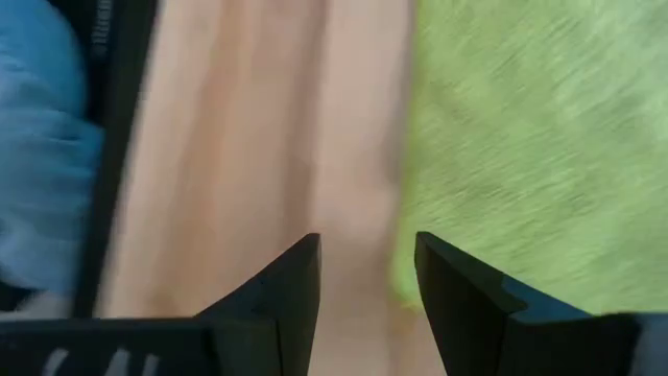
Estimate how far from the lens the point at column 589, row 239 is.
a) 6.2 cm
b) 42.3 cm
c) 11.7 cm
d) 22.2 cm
c
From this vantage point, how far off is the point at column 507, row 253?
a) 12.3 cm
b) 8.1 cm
a
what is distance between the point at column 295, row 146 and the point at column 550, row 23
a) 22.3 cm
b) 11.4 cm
b
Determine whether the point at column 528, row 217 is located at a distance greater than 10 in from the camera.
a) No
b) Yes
a
